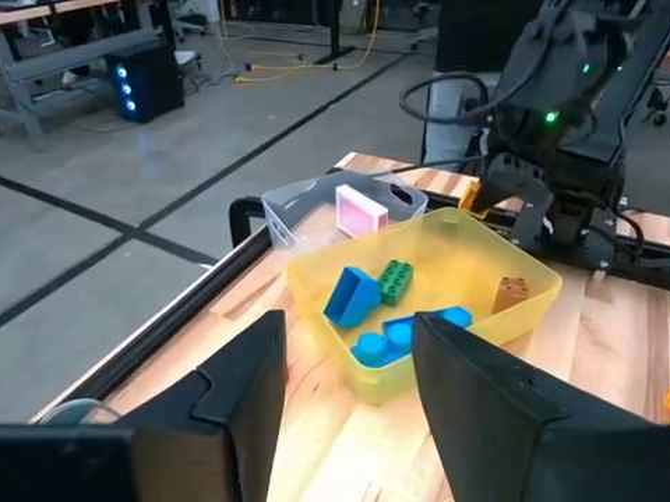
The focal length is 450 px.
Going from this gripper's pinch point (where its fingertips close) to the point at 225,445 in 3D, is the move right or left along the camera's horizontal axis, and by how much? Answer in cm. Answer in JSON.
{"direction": "left", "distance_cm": 1.8}

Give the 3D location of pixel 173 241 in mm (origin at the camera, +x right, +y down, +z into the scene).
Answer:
(-767, -43, 2110)

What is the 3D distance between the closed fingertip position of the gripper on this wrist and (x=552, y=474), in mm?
58

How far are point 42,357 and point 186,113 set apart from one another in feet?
8.061

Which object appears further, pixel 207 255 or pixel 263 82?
pixel 263 82

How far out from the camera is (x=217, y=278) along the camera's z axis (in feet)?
1.910

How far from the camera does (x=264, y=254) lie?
0.644 m

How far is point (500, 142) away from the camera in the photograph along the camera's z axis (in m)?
0.470

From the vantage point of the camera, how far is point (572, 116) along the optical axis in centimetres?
43.2

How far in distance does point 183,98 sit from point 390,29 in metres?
2.629

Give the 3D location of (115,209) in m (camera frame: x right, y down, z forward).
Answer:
(-1.180, -0.221, 2.363)

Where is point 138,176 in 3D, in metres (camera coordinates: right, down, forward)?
(-1.183, -0.450, 2.665)

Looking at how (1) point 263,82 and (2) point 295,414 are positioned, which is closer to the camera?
(2) point 295,414

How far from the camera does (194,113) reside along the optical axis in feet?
11.474

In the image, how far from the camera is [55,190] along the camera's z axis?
2.544 metres

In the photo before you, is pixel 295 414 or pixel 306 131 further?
pixel 306 131

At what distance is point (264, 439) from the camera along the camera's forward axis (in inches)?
3.10

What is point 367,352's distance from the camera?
426 millimetres

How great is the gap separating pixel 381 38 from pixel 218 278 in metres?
5.129

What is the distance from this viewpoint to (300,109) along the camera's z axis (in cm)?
346.8

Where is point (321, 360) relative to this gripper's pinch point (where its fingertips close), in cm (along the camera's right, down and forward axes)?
(-2.0, 9.9, 37.9)

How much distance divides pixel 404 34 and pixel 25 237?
4382 millimetres

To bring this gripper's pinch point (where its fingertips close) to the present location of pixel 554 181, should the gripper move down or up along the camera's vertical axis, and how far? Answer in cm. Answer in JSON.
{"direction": "up", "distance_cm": 10.3}

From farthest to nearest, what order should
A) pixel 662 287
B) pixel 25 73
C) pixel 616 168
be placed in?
1. pixel 25 73
2. pixel 662 287
3. pixel 616 168

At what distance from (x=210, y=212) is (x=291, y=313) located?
1.891m

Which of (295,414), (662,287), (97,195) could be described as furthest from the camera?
(97,195)

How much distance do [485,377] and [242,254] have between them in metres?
0.574
